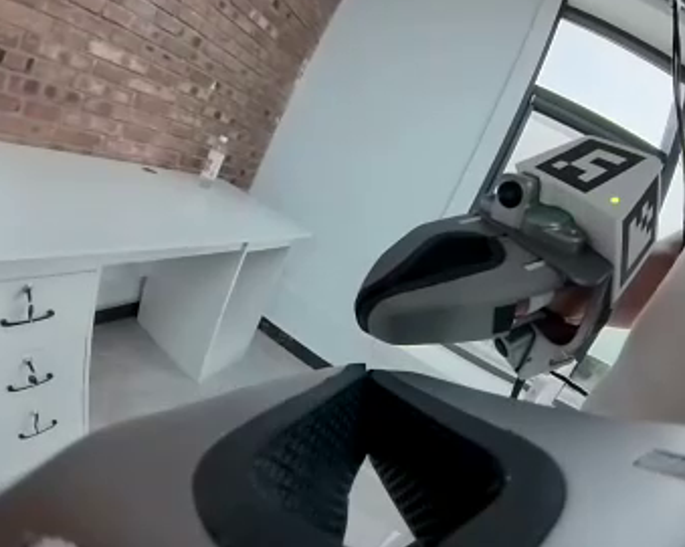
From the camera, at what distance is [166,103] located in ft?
3.26

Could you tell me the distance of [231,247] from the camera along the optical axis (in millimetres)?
952

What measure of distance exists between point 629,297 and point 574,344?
0.08m

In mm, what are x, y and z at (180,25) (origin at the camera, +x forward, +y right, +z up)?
(821, -611, 869)

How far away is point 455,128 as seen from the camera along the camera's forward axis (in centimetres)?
127.3

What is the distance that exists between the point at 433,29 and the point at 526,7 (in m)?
0.50

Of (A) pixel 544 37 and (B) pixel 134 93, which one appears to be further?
(A) pixel 544 37

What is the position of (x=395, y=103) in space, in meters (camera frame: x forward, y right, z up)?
(1.347, 0.255, 0.838)

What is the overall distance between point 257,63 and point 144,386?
4.929 feet

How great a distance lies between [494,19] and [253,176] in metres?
1.57

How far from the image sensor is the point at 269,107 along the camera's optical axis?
4.812ft

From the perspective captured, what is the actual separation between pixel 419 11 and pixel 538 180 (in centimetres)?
168.1

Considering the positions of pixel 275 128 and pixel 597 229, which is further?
pixel 275 128

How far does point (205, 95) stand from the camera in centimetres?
111.3

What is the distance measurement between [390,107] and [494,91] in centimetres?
51.4

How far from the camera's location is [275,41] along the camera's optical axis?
47.64 inches

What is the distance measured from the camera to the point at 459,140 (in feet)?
4.20

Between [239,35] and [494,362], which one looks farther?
[494,362]

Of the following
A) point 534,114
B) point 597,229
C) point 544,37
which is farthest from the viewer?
point 534,114

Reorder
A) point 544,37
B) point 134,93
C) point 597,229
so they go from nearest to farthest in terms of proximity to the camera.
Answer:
point 597,229, point 134,93, point 544,37

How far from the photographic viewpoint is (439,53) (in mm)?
1217

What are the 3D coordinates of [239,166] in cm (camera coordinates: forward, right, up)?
(154.8, -56.6, 56.6)

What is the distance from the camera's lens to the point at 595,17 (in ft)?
3.50
